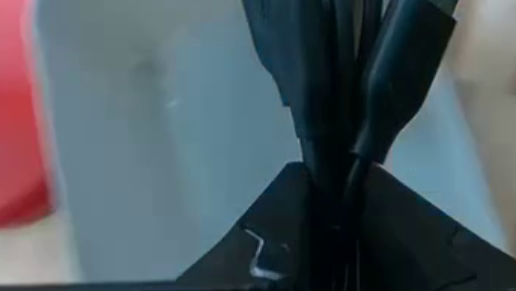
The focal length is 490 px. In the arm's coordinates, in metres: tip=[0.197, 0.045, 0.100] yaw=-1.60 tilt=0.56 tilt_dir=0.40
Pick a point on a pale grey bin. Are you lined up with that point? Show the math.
Pale grey bin: at (163, 116)
Going straight down, the gripper lands at: (344, 190)
Error right in the image ≈ -0.106 m
Error up in the image ≈ 0.033 m
Image right, in the arm's axes = (cos(yaw), sin(yaw)) = (cos(-1.60), sin(-1.60)) = (-0.029, -1.000)
Image up, in the arm's axes = (-sin(yaw), cos(yaw)) = (1.000, -0.029)
Move = error right × image right + error up × image up = -0.106 × (-0.029, -1.000) + 0.033 × (1.000, -0.029) = (0.036, 0.105) m
Target = tip + move = (0.197, 0.045) + (0.036, 0.105) = (0.233, 0.150) m
Distance to move = √(0.036² + 0.105²) = 0.111 m
Lined up (within 0.02 m)? 0.111 ≥ 0.02, so no
